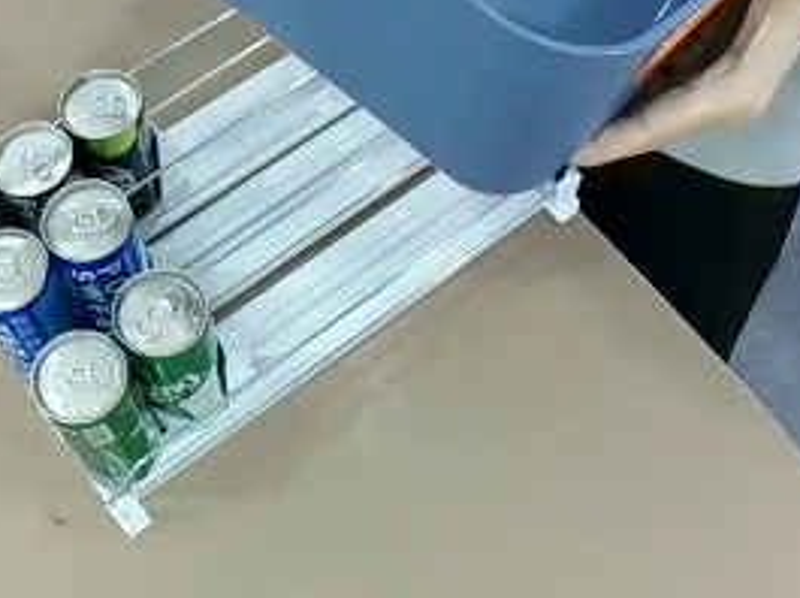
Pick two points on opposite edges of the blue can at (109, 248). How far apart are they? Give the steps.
True span ≈ 4.7 cm
Endpoints: (62, 271), (138, 235)
Apparent span = √((138 - 62)² + (271 - 235)²) = 84 px
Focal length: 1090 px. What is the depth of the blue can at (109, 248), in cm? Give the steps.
Distance from the camera = focal length · true span / apparent span = 1090 · 4.7 / 84 = 61.0 cm
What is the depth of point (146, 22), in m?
0.82
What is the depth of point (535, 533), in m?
0.65
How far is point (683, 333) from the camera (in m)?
0.70
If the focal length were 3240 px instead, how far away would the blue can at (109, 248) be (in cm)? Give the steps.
Distance from the camera = focal length · true span / apparent span = 3240 · 4.7 / 84 = 181.3 cm
